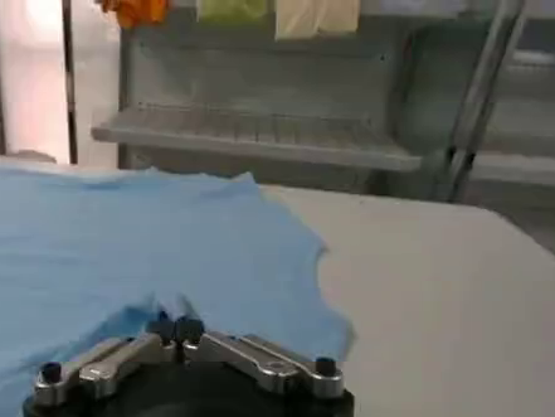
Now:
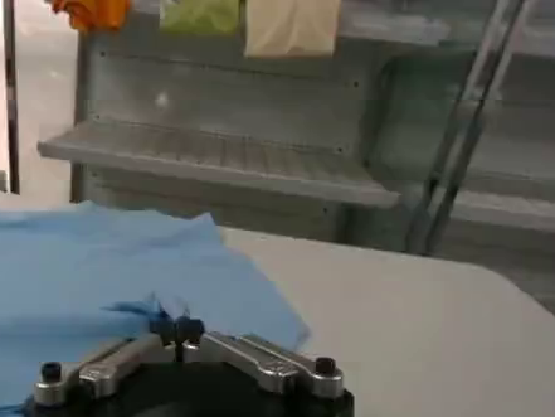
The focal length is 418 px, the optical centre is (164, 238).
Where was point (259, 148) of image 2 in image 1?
[291, 123]
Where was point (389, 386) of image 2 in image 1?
[385, 278]
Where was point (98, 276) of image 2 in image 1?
[169, 217]
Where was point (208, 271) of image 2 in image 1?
[250, 213]
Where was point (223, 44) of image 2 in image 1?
[254, 30]
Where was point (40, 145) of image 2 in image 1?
[93, 130]
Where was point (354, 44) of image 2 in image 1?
[380, 21]
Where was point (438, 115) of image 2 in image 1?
[464, 82]
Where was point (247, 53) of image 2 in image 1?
[277, 36]
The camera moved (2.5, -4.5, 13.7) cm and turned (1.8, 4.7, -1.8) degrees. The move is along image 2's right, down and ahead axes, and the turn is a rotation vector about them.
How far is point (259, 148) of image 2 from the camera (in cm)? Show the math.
Match in image 1: (291, 123)
Lens distortion: small
With the camera's turn undone = (291, 123) rotated by (-1.8, -4.7, 1.8) degrees = (257, 143)
Parallax in y = 143 - 148 = -5 px, too small to triangulate
Depth ≈ 126.1 cm
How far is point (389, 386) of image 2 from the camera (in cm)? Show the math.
Match in image 1: (385, 278)
Lens distortion: small
With the camera's turn undone = (385, 278) rotated by (-1.8, -4.7, 1.8) degrees = (342, 296)
Parallax in y = 296 - 386 = -90 px
Pixels from centre = 296 - 238 = 58 px
Depth = (focal length × move down - pixels from centre × move ahead) / parallax = (418 × (-4.5) - 58 × 13.7) / (-90) = (-1881 - 794.6) / (-90) = -2675.6 / (-90) = 29.7 cm
